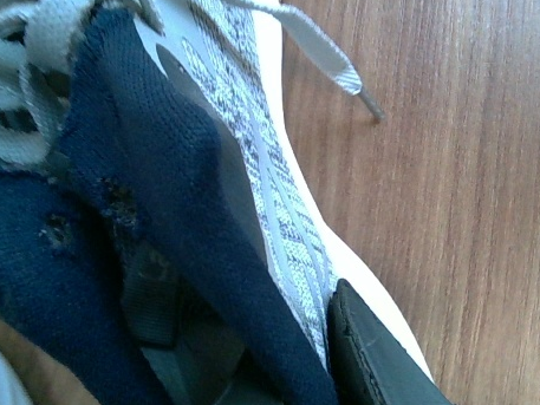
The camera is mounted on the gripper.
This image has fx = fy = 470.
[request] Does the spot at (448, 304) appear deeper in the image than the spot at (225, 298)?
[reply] yes
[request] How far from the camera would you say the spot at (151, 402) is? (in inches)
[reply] 2.9 in
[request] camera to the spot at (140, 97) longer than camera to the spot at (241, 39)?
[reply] no
